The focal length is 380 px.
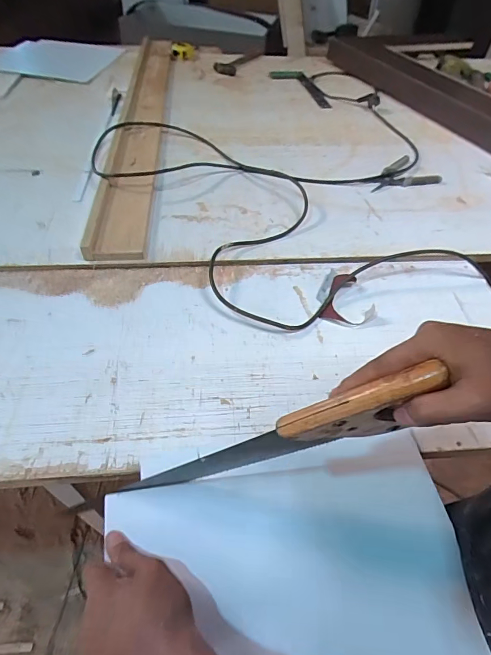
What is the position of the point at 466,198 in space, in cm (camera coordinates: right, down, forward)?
(50.9, -29.7, 87.9)

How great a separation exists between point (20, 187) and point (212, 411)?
0.693m

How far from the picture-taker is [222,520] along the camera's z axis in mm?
408

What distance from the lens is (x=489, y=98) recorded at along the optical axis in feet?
3.997

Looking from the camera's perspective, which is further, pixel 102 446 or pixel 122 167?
pixel 122 167

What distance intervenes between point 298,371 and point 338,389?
251 mm

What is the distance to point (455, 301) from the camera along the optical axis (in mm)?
664

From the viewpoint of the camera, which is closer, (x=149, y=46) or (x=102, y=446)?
(x=102, y=446)

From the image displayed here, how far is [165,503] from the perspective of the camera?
40.6cm

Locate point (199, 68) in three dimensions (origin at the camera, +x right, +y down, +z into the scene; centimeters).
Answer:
(-17.5, -99.1, 146.3)

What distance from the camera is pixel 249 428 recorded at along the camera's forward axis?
49.7 cm

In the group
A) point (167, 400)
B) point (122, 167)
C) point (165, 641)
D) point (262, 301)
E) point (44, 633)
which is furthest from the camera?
point (44, 633)

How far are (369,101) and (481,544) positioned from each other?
4.185 feet

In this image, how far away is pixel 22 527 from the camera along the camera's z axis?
117.0 centimetres

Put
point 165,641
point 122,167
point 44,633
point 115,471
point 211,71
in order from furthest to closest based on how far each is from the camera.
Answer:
point 211,71, point 44,633, point 122,167, point 115,471, point 165,641

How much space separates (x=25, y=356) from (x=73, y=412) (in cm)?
13.3

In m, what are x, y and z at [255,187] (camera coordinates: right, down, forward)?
(0.023, -0.327, 0.887)

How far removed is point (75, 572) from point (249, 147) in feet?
4.206

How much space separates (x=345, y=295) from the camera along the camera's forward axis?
2.204 feet

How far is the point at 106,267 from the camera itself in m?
0.686

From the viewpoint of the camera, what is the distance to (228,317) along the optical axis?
2.042 feet

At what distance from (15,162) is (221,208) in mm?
562
